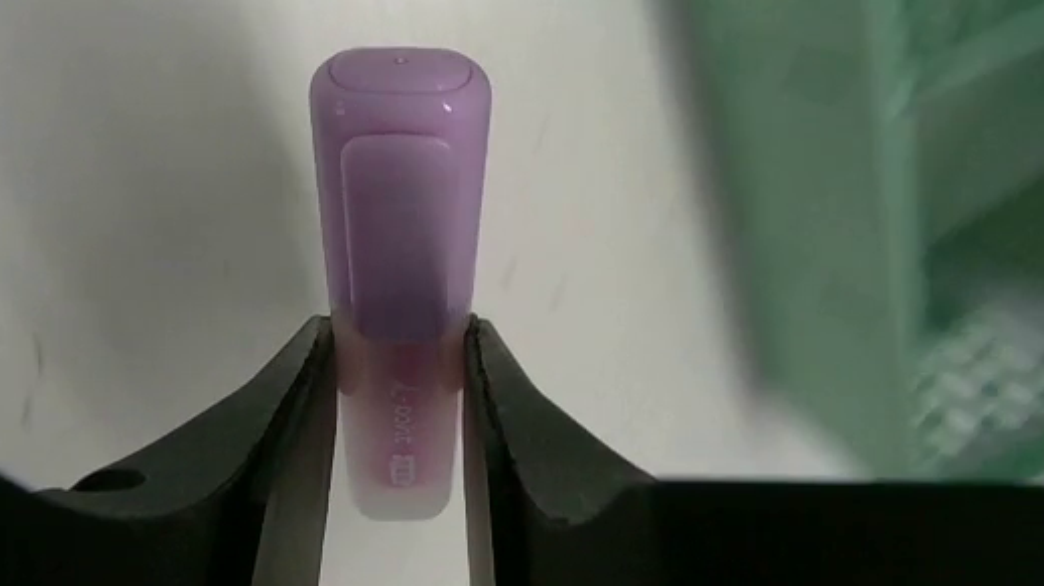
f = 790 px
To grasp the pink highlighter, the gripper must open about 2.2 centimeters.
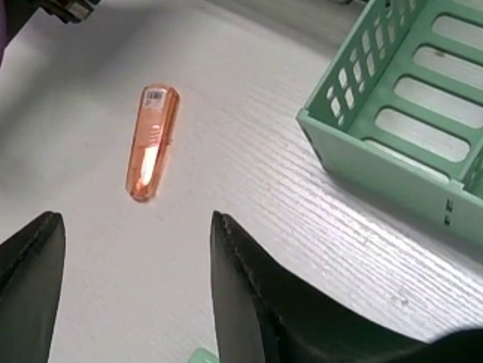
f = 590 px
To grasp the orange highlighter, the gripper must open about 2.6 centimeters.
